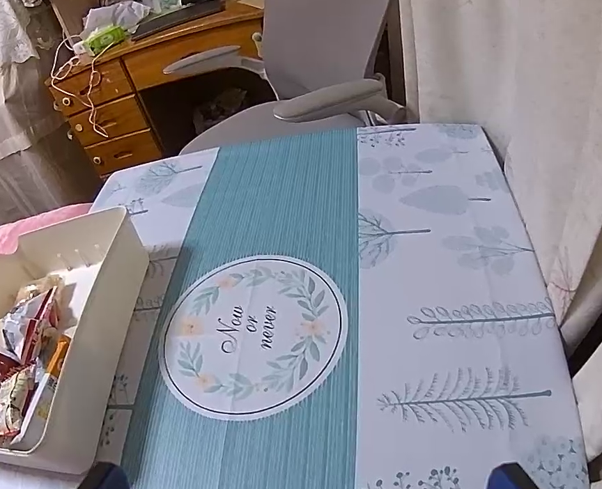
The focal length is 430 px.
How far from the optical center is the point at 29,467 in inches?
14.17

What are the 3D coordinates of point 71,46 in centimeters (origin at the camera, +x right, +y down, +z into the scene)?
(-90.2, -85.6, 141.9)

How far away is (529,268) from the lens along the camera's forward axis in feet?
1.391

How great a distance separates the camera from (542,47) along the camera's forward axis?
313 mm

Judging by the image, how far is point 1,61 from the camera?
4.019ft

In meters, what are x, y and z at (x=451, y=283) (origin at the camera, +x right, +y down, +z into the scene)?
(0.157, 0.036, 0.429)

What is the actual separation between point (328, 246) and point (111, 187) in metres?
0.451

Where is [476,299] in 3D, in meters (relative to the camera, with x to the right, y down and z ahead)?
(0.178, 0.051, 0.408)

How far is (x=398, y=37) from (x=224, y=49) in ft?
1.765

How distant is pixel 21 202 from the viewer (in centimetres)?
158.5

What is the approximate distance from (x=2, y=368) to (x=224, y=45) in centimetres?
115.2

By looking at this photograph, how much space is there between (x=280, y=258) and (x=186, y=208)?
0.641ft

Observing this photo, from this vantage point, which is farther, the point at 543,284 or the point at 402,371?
the point at 543,284

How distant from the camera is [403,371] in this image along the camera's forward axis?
1.205 ft

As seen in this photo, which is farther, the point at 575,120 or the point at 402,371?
the point at 402,371

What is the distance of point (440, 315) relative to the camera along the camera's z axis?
1.323 feet

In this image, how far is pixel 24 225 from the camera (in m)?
0.960

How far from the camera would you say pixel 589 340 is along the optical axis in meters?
0.352

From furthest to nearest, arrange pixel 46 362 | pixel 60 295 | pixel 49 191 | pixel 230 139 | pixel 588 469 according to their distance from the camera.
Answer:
pixel 49 191 → pixel 230 139 → pixel 60 295 → pixel 46 362 → pixel 588 469

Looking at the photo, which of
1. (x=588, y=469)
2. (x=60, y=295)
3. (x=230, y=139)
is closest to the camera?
(x=588, y=469)

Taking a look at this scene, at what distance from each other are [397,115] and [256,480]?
0.784m

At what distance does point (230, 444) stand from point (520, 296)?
0.324 meters

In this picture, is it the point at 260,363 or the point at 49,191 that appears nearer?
the point at 260,363
